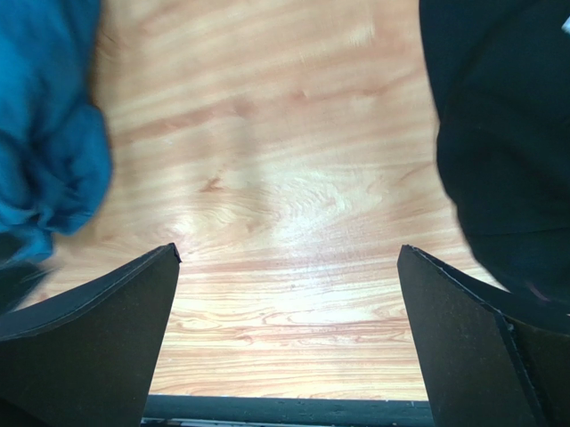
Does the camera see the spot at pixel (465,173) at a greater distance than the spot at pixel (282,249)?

No.

